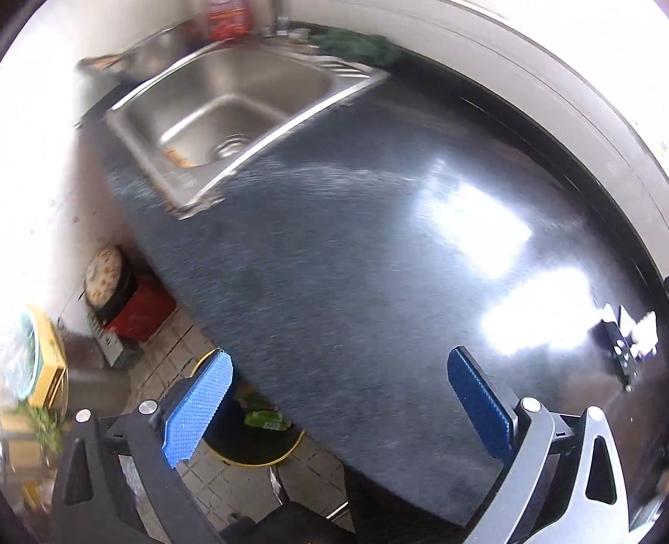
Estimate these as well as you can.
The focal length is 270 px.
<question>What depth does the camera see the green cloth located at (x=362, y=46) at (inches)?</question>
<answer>13.9 in, roughly.</answer>
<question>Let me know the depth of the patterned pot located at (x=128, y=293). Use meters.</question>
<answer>0.731 m, roughly.</answer>
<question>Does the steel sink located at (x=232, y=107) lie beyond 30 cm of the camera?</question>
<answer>yes</answer>
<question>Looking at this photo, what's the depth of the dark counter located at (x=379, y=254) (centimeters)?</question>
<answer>Estimated at 25.6 cm.</answer>
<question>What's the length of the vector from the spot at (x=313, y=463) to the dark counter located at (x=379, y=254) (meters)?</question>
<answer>About 0.917 m apart.</answer>
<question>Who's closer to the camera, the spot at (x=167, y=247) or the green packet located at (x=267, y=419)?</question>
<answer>Closer: the spot at (x=167, y=247)</answer>
